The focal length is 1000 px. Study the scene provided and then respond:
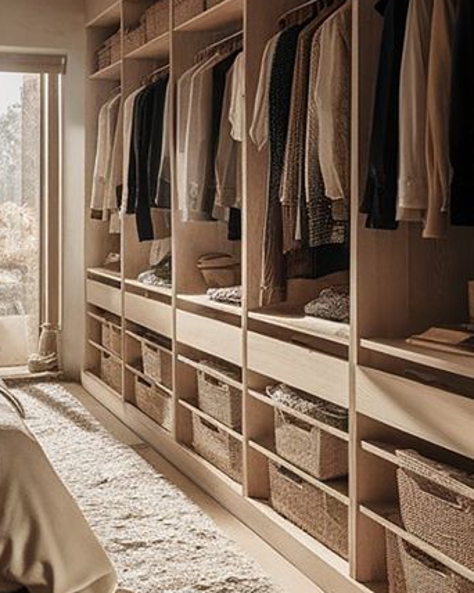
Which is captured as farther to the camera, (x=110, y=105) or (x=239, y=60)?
(x=110, y=105)

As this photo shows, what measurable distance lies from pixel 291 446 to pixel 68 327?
3360mm

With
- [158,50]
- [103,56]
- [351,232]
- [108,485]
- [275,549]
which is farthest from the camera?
[103,56]

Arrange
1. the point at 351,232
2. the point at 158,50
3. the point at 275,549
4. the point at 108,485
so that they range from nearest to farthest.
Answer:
the point at 351,232, the point at 275,549, the point at 108,485, the point at 158,50

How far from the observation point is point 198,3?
13.9 feet

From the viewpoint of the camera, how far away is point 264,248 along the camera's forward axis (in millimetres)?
3634

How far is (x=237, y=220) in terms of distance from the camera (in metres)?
3.89

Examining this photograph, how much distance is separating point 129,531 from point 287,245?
1149mm

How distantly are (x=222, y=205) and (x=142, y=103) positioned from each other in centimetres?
124

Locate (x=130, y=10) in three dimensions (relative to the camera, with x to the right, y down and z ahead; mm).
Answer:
(-591, -1595, 5479)

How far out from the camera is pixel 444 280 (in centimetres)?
299

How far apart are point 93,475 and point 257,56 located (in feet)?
6.14

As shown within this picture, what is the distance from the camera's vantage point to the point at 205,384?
4214 mm

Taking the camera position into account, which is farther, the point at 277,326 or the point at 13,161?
the point at 13,161

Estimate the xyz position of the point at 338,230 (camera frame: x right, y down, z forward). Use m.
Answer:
(0.32, -0.21, 3.16)

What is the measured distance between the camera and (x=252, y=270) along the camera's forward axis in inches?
145

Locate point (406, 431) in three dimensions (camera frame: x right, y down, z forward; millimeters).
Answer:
(448, 354, 2690)

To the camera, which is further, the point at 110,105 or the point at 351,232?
the point at 110,105

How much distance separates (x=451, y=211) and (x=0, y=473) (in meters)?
1.49

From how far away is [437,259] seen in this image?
9.79ft

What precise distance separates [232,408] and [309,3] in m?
1.57

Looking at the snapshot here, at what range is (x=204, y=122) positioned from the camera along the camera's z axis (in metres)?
4.13

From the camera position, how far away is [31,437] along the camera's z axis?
10.1 feet
